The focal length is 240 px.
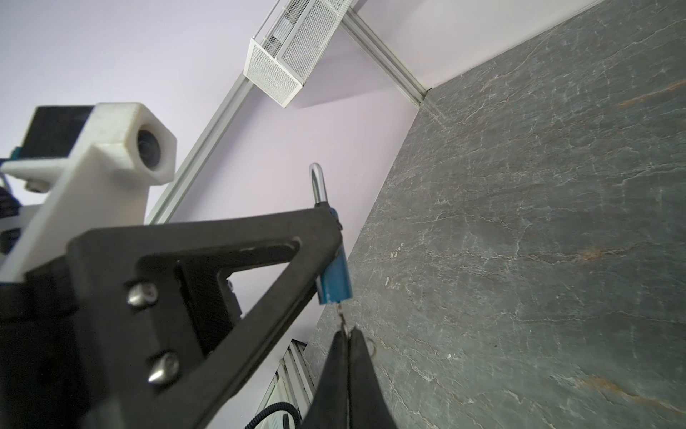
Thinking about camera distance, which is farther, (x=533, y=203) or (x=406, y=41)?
(x=406, y=41)

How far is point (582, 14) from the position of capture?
1.193 feet

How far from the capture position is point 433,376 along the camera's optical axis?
0.949 feet

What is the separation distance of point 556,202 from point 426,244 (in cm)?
17.7

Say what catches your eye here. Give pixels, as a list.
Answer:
- key [341, 317]

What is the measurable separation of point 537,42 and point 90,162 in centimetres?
58.9

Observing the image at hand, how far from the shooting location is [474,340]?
0.891 feet

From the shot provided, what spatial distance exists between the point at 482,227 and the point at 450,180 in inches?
4.62

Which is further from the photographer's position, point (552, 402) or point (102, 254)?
point (552, 402)

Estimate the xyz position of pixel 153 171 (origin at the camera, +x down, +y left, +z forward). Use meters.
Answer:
(-0.017, 0.098, 0.122)

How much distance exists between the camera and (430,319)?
32.8cm

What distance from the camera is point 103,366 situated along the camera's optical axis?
0.201ft

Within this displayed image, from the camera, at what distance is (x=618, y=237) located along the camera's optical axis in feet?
0.705

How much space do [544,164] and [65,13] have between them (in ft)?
2.606

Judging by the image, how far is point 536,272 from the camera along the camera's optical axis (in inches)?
9.98

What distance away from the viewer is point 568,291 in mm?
226

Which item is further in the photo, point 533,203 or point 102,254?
point 533,203

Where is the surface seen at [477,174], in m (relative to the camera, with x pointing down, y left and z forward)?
(-0.047, -0.207, 0.380)
